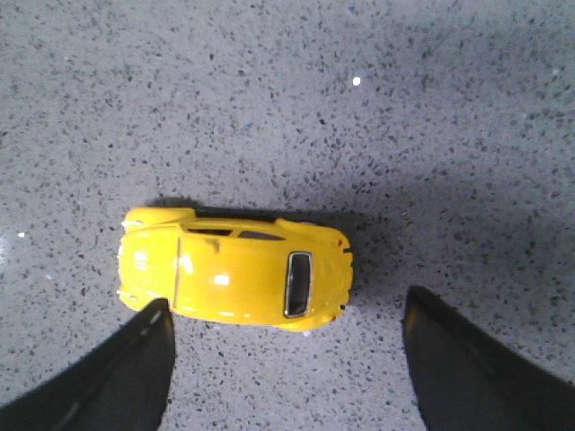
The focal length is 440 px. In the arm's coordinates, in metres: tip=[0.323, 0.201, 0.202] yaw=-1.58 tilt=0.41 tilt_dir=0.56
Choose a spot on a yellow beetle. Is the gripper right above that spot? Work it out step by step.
Yellow beetle: at (280, 273)
Spot straight below the gripper: (331, 280)
Gap right in the image ≈ -0.018 m
Gap up in the image ≈ 0.004 m
Image right, in the arm's axes = (cos(yaw), sin(yaw)) = (cos(-1.58), sin(-1.58)) = (-0.009, -1.000)
Image up, in the arm's axes = (-sin(yaw), cos(yaw)) = (1.000, -0.009)
Move = gap right · image right + gap up · image up = -0.018 · (-0.009, -1.000) + 0.004 · (1.000, -0.009) = (0.004, 0.018) m
Target = tip + move = (0.323, 0.201) + (0.004, 0.018) = (0.327, 0.219) m
Distance to move = √(0.004² + 0.018²) = 0.018 m
Lined up (within 0.02 m)? 0.018 < 0.02, so yes
